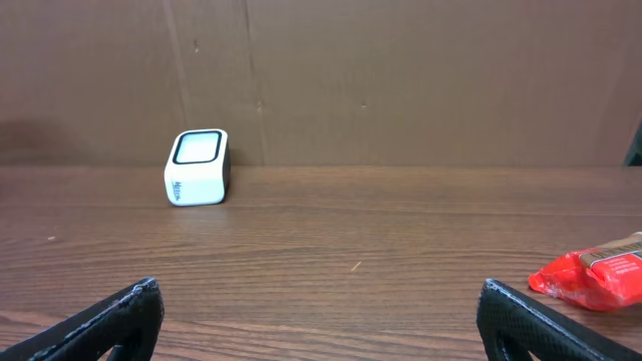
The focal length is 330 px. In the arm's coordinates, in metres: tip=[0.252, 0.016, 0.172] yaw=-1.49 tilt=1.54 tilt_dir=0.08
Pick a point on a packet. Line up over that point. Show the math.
Packet: at (592, 277)
Where the gripper would land: below the picture
Offset right in the picture ≈ 0.228 m
Offset up in the picture ≈ 0.142 m
Picture right, in the arm's axes = (cos(yaw), sin(yaw)) = (cos(-1.49), sin(-1.49)) = (0.081, -0.997)
Picture up, in the arm's axes = (-sin(yaw), cos(yaw)) = (0.997, 0.081)
Move = offset right × picture right + offset up × picture up = 0.228 × (0.081, -0.997) + 0.142 × (0.997, 0.081) = (0.160, -0.216) m
New position = tip + move = (0.252, 0.016) + (0.160, -0.216) = (0.412, -0.200) m
Distance to move = √(0.160² + (-0.216)²) = 0.269 m
Lined up already (within 0.02 m)? 0.269 ≥ 0.02, so no
